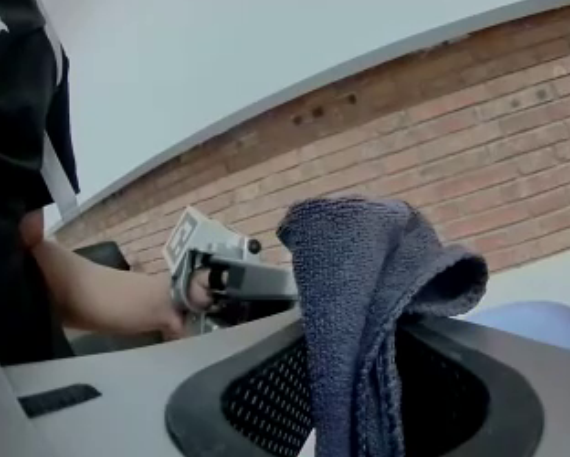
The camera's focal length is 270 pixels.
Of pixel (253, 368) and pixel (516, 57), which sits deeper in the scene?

pixel (516, 57)

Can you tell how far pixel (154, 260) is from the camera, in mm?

1343

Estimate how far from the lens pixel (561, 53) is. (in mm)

409

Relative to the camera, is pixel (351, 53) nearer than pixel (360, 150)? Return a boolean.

True

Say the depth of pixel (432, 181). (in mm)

677

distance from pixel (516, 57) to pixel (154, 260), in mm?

1629

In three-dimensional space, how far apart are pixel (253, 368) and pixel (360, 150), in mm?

776

